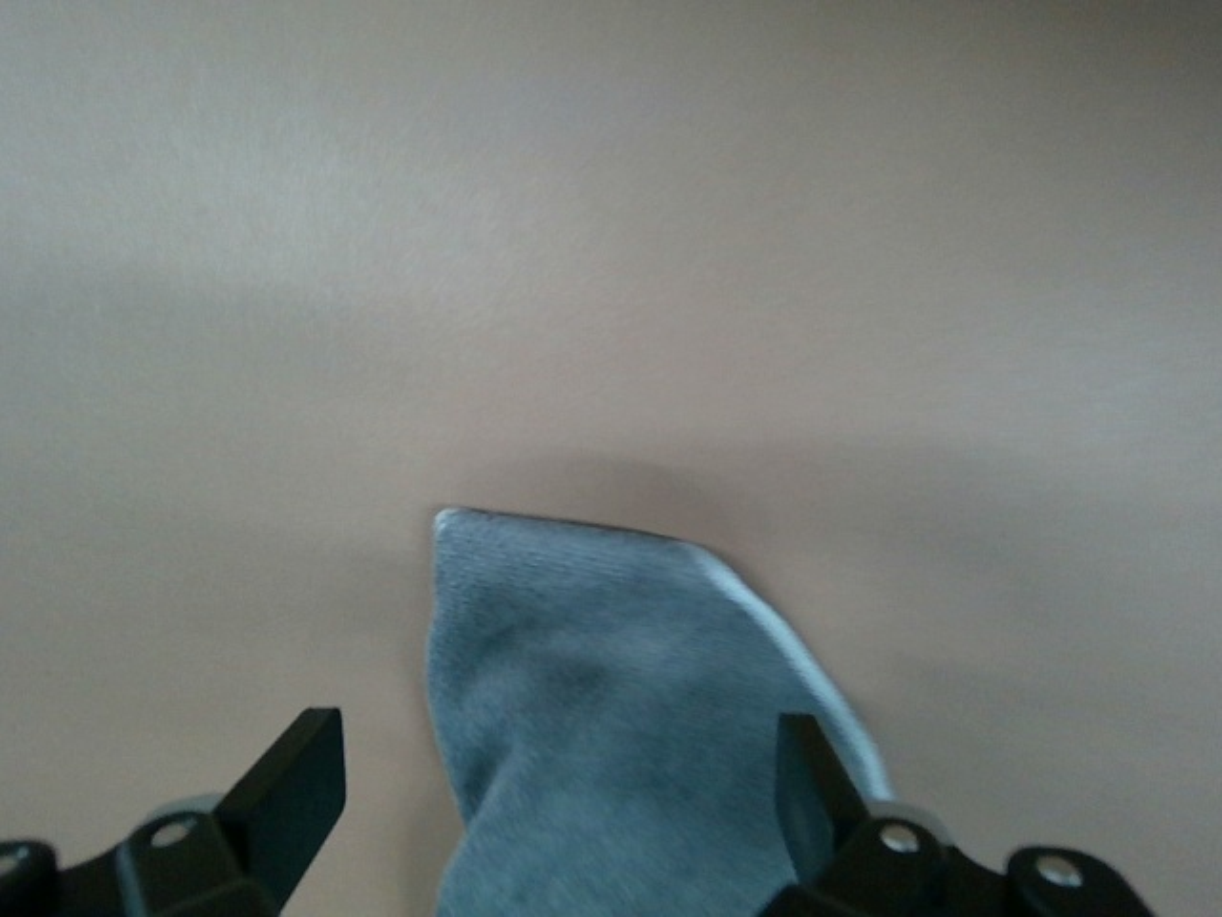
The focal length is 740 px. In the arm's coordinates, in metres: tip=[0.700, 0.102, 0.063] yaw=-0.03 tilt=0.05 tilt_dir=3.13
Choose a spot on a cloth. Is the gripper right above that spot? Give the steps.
Cloth: at (613, 679)
Spot straight below the gripper: (587, 636)
Error right in the image ~ 0.007 m
Error up in the image ~ -0.013 m
Image right, in the arm's axes = (cos(yaw), sin(yaw)) = (cos(-0.03), sin(-0.03)) = (1.000, -0.030)
Image up, in the arm's axes = (-sin(yaw), cos(yaw)) = (0.030, 1.000)
Move = error right * image right + error up * image up = 0.007 * (1.000, -0.030) + (-0.013) * (0.030, 1.000) = (0.007, -0.013) m
Target = tip + move = (0.700, 0.102) + (0.007, -0.013) = (0.707, 0.089) m
Length of the move = sqrt(0.007**2 + (-0.013)**2) = 0.015 m
Lined up (within 0.02 m)? 0.015 < 0.02, so yes
